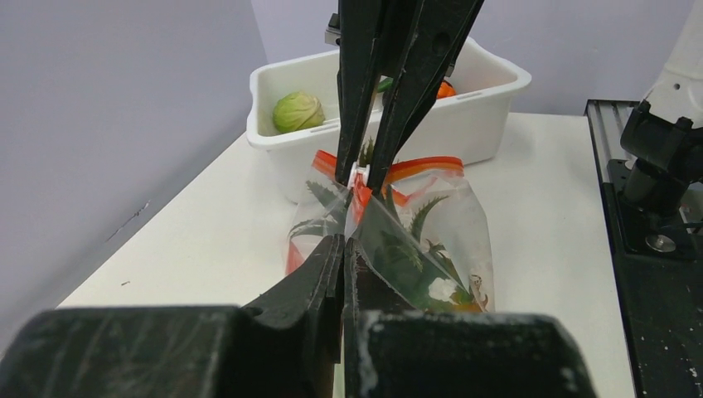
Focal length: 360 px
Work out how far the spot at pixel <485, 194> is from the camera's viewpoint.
About 56.2 cm.
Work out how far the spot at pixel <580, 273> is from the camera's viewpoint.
About 43.5 cm.
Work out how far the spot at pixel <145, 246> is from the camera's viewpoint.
About 57.5 cm.
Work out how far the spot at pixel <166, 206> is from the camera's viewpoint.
About 64.9 cm.
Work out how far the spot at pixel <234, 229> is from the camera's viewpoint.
About 57.9 cm.
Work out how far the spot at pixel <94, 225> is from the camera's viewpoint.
About 59.1 cm.
